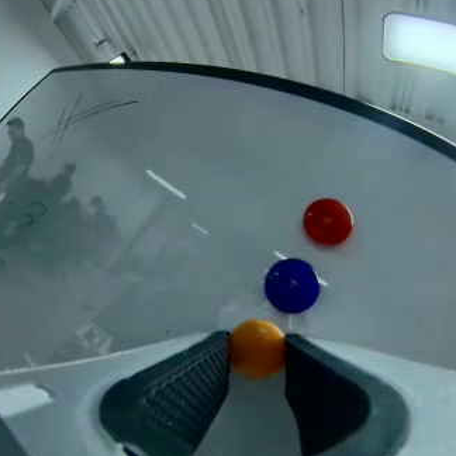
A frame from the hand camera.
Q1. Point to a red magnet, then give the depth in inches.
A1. (x=328, y=221), 4 in

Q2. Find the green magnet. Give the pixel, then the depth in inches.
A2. I can't find the green magnet in this picture.

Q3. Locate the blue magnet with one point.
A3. (x=290, y=285)

